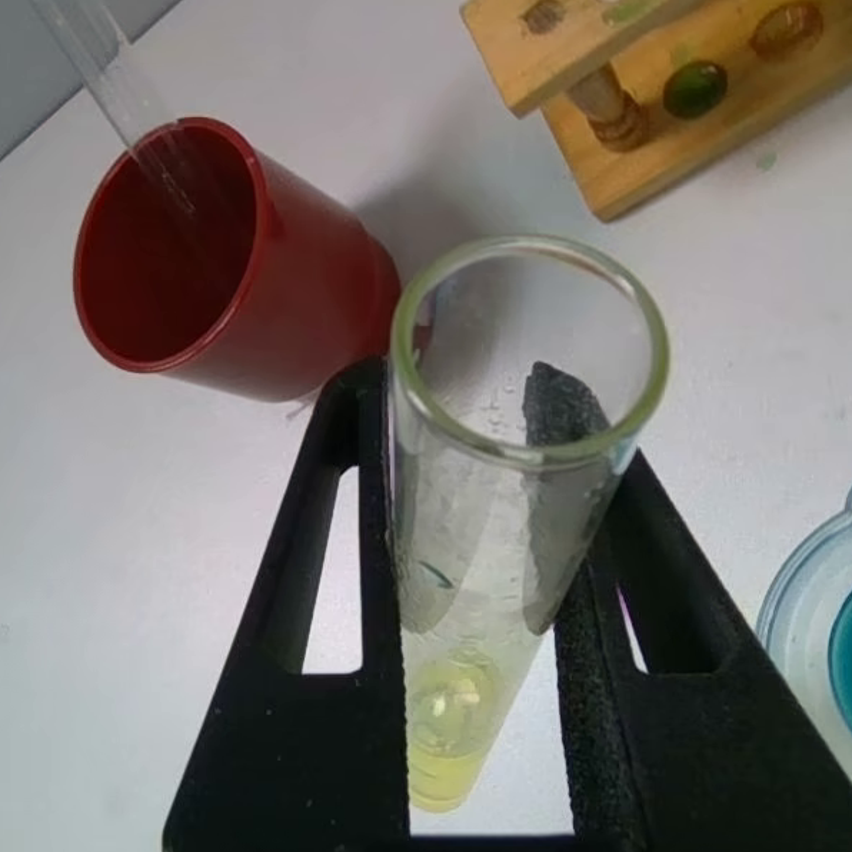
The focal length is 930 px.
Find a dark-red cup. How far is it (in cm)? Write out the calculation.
Position in the image: (248, 316)
Endpoints: (212, 386), (262, 154)
Apparent size = sqrt((262 - 212)**2 + (386 - 154)**2) = 237 px
True size ~ 7.2 cm
Distance from the camera = focal length * true size / apparent size = 930 * 7.2 / 237 = 28.3 cm
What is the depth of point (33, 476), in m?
0.447
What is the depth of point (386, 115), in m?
0.372
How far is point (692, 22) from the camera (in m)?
0.292
